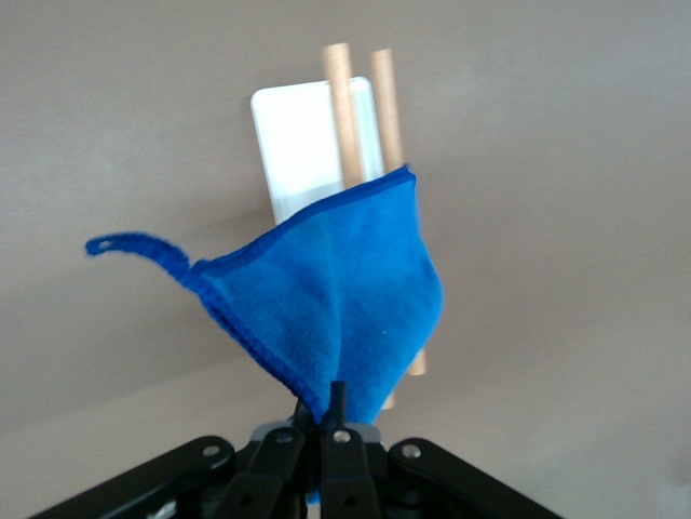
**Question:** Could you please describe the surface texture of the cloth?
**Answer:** The cloth looks soft and fuzzy, with a thicker stitched edge.

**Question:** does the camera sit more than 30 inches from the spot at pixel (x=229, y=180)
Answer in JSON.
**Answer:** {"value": false}

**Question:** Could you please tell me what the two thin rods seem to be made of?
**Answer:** The two rods seem to be made of light-coloured wood.

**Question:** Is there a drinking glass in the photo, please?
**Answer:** No, there is no drinking glass in the photo.

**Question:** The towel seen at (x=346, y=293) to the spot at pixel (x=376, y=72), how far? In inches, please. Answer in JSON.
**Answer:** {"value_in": 6.0}

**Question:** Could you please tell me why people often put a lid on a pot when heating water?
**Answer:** A lid keeps heat and steam in, so the water boils sooner.

